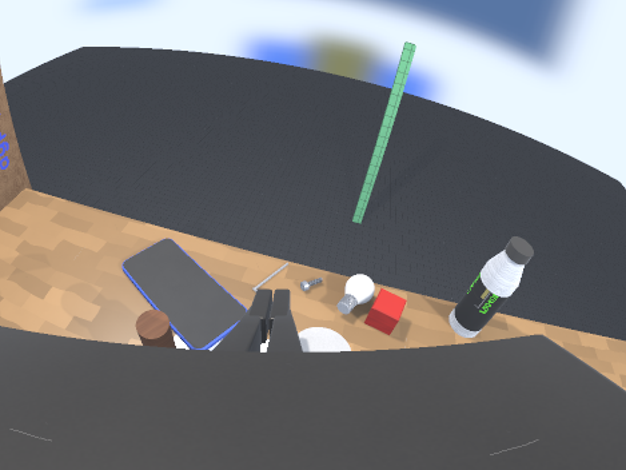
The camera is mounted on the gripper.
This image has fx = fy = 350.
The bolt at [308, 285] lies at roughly 0.410 m from the camera.
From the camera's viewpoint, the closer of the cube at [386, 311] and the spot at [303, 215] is the cube at [386, 311].
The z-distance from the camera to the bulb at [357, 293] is 0.387 m.
